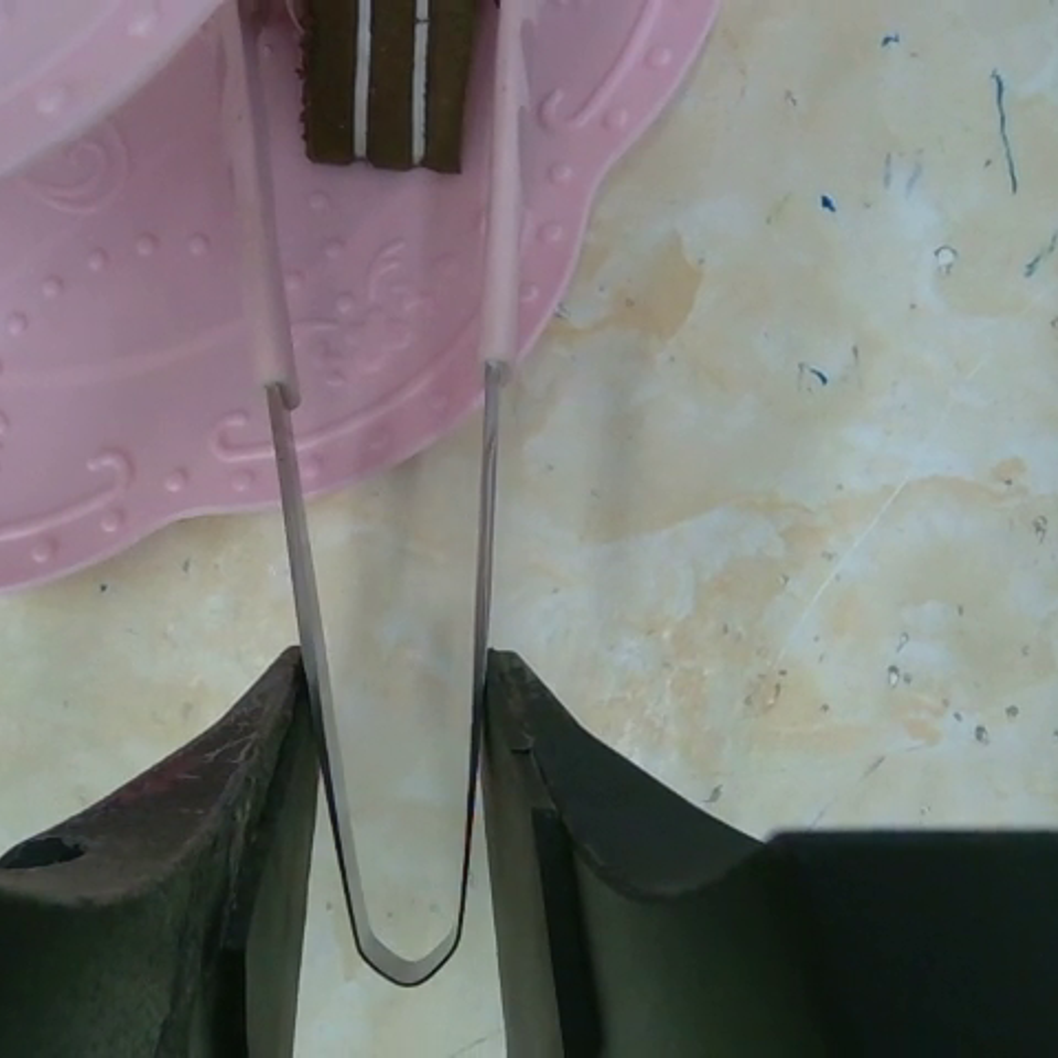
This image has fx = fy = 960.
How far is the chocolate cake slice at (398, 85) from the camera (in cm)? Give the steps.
Real size ≈ 3.0 cm
Edges: (305, 85), (466, 85)
Size in pixels = 466 - 305 = 161 px
Depth = focal length × real size / size in pixels = 960 × 3.0 / 161 = 17.9 cm
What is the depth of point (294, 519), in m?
0.18
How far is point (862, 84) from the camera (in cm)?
18.8
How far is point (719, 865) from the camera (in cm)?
6.9
